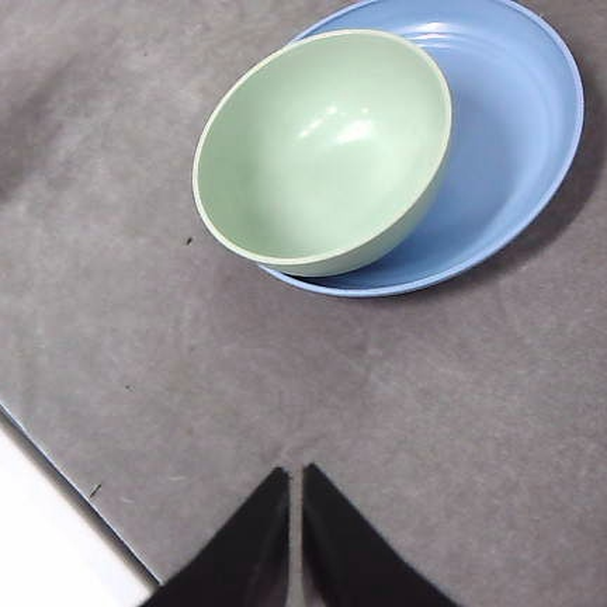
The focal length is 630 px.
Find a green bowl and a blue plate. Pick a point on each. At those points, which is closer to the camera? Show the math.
Green bowl: at (325, 148), depth ≈ 37.4 cm
Blue plate: at (505, 139), depth ≈ 33.3 cm
Depths: 33.3 < 37.4
Closer to the camera: blue plate
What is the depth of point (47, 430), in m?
0.38
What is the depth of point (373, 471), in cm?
30.2
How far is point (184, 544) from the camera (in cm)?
32.2
